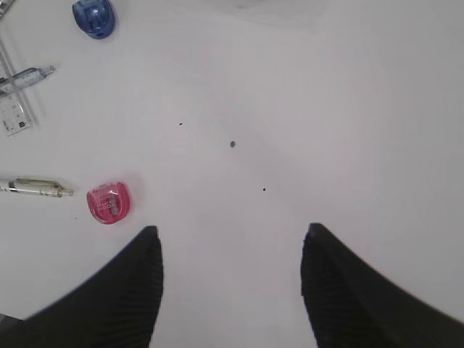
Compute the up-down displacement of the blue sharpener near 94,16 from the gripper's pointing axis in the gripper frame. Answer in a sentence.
Jog 56 millimeters up.

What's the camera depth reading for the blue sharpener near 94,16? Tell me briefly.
Approximately 363 millimeters.

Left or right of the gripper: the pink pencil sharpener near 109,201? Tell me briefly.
Easy: left.

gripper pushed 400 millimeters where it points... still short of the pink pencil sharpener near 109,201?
No

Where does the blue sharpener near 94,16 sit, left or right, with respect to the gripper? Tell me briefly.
left

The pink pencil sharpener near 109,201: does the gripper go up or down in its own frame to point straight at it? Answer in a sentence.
Shift down.

